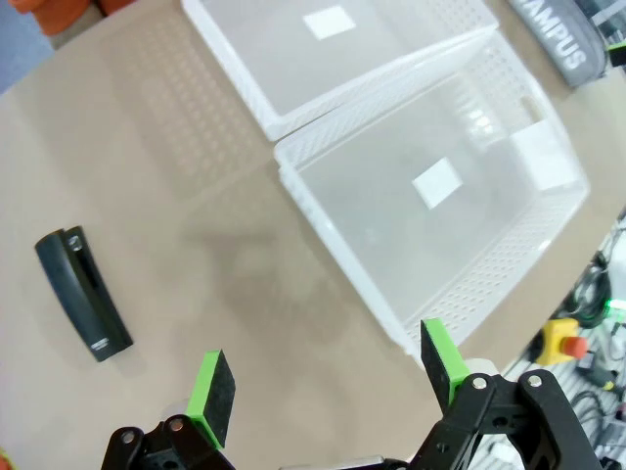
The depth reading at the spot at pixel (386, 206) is 34.0 centimeters.
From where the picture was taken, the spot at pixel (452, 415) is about 8.4 centimeters away.
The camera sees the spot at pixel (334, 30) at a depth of 34.1 centimeters.
